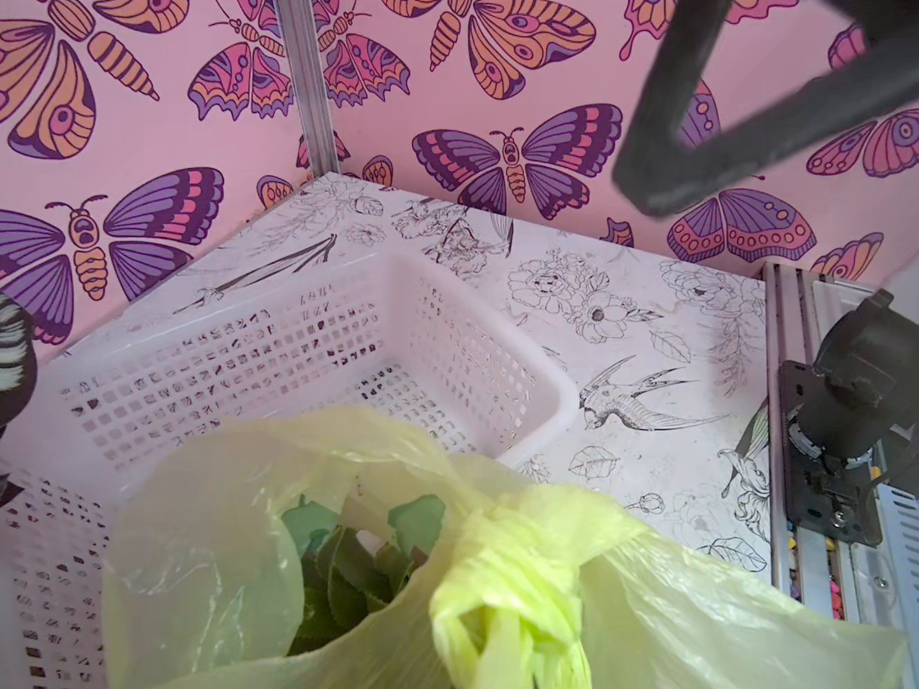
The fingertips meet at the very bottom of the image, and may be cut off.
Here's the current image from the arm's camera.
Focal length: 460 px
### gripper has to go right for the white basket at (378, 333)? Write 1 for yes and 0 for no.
0

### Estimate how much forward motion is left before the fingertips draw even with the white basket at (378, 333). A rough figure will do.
Still 0.40 meters.

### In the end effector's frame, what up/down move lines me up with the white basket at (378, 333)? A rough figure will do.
Move the gripper 0.08 meters down.

